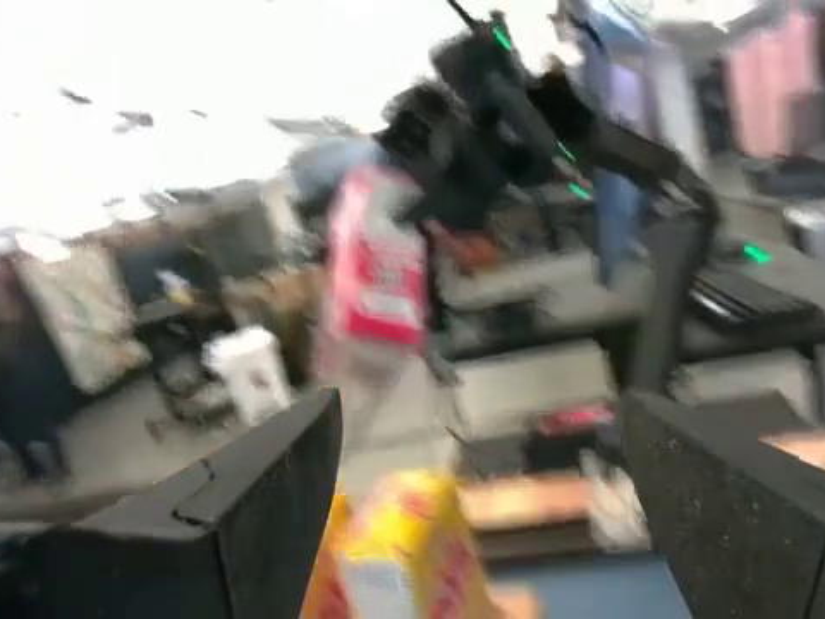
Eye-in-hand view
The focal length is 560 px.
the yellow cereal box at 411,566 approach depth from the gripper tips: 4in
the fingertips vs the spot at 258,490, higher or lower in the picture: higher
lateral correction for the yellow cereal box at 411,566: left
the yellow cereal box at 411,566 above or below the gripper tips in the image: below
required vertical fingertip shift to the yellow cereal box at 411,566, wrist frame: 6in down
